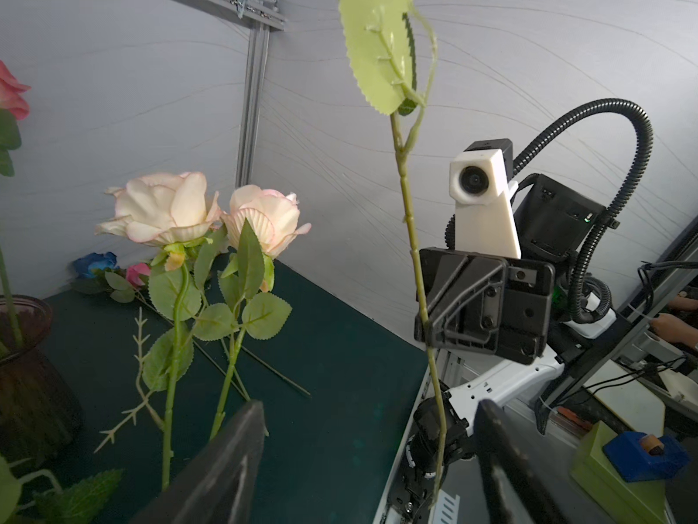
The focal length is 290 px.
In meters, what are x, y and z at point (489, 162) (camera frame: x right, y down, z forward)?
(0.091, -0.060, 0.183)

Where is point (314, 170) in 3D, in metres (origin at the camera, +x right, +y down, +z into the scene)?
(-0.093, -0.239, 0.819)

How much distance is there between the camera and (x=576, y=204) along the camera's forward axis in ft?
0.757

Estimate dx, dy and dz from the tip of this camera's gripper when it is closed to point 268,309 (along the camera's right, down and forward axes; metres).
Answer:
(-0.066, -0.014, 0.135)

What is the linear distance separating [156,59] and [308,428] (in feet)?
2.409

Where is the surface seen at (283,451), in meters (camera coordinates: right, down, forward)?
(-0.108, 0.297, 0.514)

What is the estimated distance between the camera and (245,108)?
2.743 feet

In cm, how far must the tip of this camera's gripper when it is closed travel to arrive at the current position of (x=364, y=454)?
52.7

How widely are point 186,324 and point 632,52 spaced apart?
0.726m

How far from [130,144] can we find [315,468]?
69.1 cm

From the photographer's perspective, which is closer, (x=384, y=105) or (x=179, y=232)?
(x=384, y=105)

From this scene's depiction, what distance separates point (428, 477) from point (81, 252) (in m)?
0.802

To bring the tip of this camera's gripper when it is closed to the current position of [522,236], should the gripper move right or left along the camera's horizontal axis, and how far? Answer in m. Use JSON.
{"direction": "right", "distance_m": 0.154}

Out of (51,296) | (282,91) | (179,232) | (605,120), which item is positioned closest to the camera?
(179,232)

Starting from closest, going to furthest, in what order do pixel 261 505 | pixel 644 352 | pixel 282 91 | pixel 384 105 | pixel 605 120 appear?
pixel 384 105
pixel 261 505
pixel 605 120
pixel 644 352
pixel 282 91

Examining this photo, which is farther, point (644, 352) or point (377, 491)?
point (644, 352)

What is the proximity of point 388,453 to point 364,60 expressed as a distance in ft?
1.971

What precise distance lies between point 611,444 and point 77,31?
1194 millimetres

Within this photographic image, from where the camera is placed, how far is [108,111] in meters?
0.573

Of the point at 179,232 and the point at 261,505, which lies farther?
the point at 261,505

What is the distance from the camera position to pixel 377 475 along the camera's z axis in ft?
1.709

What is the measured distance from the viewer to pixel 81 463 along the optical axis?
44.0 centimetres

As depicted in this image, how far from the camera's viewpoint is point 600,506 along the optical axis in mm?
576

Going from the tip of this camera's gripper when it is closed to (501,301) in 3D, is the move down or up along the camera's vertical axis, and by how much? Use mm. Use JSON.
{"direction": "up", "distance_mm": 23}

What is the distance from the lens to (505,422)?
0.266 feet

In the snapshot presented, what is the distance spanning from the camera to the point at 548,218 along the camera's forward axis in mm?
243

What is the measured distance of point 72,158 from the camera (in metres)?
0.561
